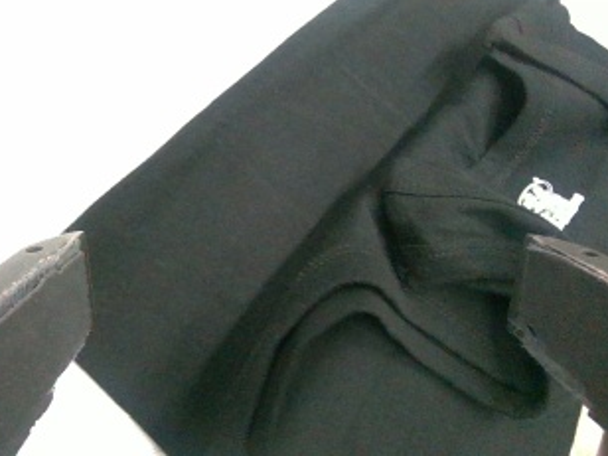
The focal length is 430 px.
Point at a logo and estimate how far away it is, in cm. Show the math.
Position in the image: (551, 200)
Edges: (527, 186), (574, 214)
Span in the image = sqrt((574 - 527)^2 + (214 - 186)^2) = 55 px
Actual span ≈ 2.6 cm
Distance = focal length * actual span / span in the image = 430 * 2.6 / 55 = 20.3 cm
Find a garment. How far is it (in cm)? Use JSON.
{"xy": [358, 239], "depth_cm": 15.8}
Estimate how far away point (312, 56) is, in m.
0.222
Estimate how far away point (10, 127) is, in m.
0.169
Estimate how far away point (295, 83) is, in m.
0.211
